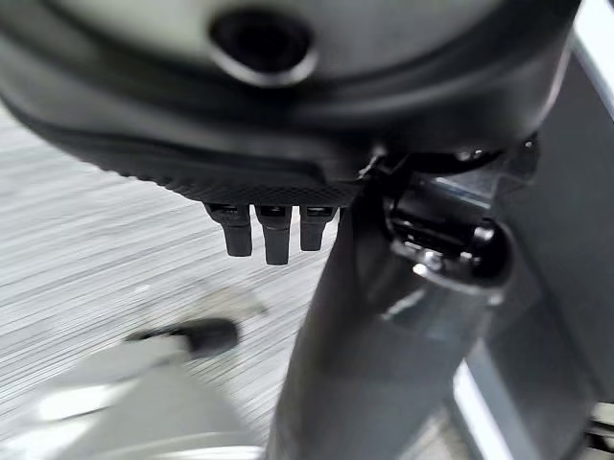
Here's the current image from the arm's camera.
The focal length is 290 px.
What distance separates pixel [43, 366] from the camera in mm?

507 mm

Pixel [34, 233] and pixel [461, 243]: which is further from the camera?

pixel [34, 233]

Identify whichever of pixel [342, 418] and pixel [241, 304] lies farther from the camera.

pixel [241, 304]

